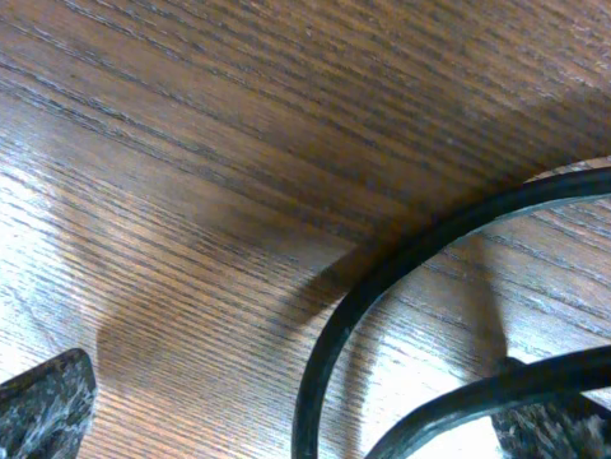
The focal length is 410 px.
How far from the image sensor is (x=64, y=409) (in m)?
0.081

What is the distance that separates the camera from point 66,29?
7.5cm

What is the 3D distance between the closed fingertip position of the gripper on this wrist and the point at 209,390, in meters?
0.023

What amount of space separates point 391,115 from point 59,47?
0.210 ft

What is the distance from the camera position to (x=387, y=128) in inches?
3.14

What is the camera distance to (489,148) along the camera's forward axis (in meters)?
0.081

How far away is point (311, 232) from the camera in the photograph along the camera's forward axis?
0.285 ft

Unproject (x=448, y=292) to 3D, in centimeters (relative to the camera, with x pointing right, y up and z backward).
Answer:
(3.1, -1.4, -9.1)

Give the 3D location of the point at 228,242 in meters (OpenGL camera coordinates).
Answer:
(-0.016, -0.003, -0.088)

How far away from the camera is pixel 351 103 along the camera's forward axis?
79 millimetres

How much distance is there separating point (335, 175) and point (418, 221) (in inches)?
0.78

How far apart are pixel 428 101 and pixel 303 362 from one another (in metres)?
0.063

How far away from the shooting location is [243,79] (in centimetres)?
7.8

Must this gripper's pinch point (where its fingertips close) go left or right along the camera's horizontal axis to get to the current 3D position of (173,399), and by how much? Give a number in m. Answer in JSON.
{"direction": "left", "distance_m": 0.031}

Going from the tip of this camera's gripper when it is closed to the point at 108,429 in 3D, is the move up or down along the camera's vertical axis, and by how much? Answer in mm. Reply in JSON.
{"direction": "down", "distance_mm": 18}

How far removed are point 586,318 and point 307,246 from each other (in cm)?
6.4

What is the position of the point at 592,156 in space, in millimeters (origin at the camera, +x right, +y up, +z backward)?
(56, 14, -81)

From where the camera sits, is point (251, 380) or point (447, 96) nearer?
point (447, 96)

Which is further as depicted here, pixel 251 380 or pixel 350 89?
pixel 251 380

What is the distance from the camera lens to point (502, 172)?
8.2 centimetres

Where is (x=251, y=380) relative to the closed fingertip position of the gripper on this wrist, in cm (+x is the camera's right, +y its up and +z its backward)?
(-1.1, -0.2, -0.4)

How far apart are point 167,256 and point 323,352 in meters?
0.041

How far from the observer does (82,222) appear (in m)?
0.087
